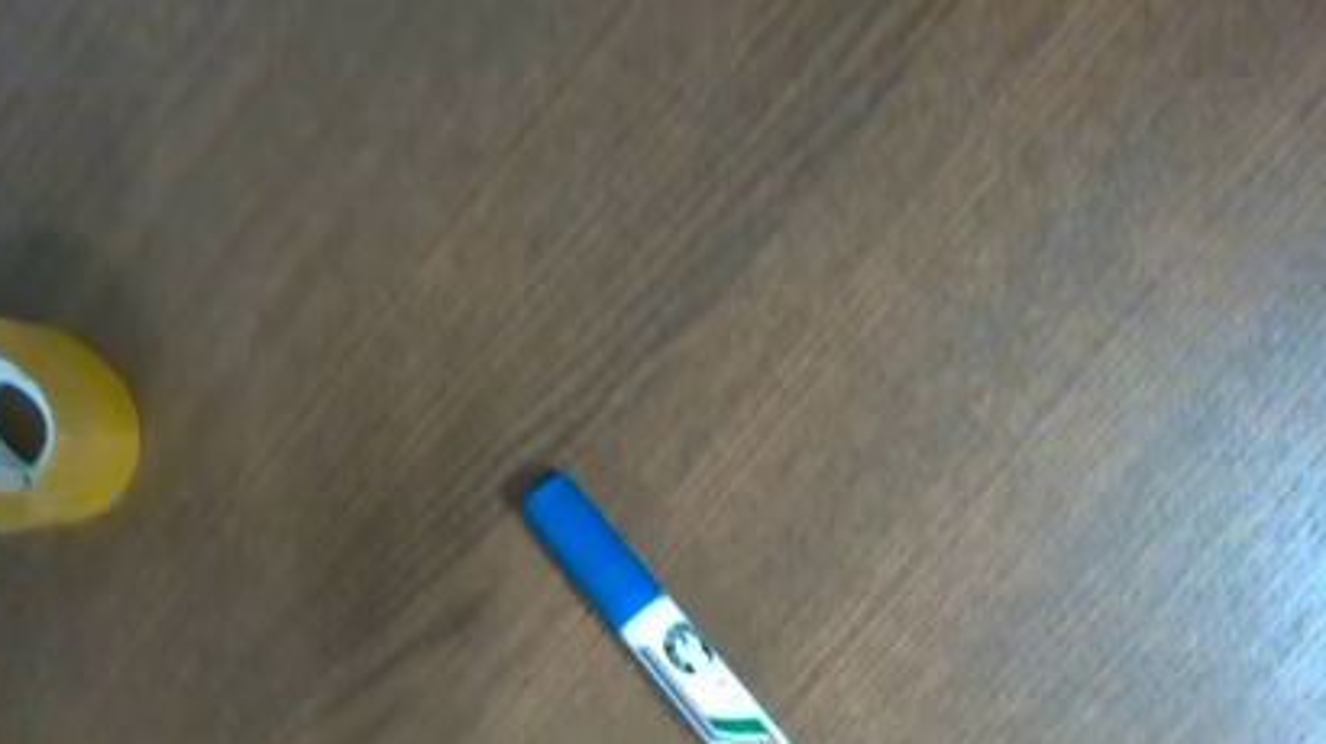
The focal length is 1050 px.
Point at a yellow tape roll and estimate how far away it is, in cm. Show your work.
Location: (14, 431)
Edge pixels: (14, 321), (14, 528)
Size in pixels = 528 - 321 = 207 px
Real size ≈ 5.2 cm
Distance from the camera = focal length · real size / size in pixels = 1050 · 5.2 / 207 = 26.4 cm
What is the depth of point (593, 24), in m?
0.262
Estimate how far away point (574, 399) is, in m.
0.263
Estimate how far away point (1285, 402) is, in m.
0.242
